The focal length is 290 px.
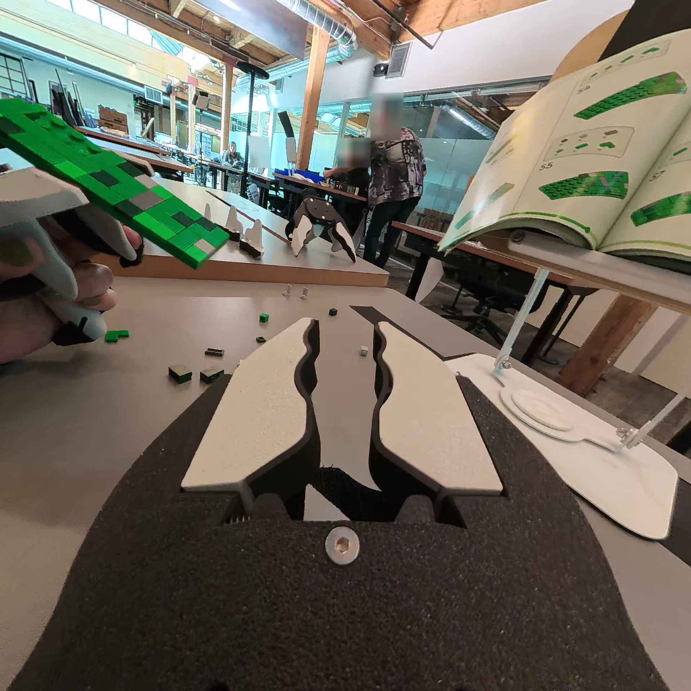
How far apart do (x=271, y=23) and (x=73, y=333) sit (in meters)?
5.746

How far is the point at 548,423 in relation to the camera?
0.963 feet

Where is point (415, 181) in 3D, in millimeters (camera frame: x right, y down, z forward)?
(698, -1635, 2891)

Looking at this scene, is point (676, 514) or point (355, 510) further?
point (676, 514)

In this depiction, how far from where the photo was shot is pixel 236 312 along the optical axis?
1.201ft

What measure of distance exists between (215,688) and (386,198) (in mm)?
3279

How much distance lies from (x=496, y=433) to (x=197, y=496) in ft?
0.235

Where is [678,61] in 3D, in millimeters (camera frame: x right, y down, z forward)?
(253, -215, 220)

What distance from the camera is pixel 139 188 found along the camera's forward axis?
0.447 feet

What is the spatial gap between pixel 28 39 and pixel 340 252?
24.121ft

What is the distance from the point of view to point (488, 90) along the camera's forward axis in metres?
3.652

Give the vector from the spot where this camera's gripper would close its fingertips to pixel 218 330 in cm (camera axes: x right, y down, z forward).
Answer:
(-13.8, -0.6, 17.3)

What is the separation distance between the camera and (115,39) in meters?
4.795

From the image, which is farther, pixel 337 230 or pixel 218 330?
pixel 337 230

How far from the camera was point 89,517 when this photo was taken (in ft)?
0.456

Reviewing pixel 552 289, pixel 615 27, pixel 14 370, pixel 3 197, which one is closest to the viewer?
pixel 3 197

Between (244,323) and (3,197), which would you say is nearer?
(3,197)

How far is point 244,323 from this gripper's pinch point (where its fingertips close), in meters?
0.236

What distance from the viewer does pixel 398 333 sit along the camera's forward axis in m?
0.115

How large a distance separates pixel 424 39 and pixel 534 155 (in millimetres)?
5929

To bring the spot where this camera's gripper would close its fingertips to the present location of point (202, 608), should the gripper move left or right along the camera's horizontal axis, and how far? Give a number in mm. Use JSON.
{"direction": "left", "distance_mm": 21}

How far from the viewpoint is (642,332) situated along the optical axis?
8.775 feet

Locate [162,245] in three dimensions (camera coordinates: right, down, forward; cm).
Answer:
(-8.1, -4.4, 12.8)

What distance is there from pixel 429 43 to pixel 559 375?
5024 millimetres

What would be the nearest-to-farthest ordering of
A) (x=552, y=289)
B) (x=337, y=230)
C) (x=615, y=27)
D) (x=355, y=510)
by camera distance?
(x=355, y=510), (x=615, y=27), (x=337, y=230), (x=552, y=289)

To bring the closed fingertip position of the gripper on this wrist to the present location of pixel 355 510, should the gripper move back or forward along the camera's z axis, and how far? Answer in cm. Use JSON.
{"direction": "forward", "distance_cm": 3.1}

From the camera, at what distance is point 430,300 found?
10.928ft
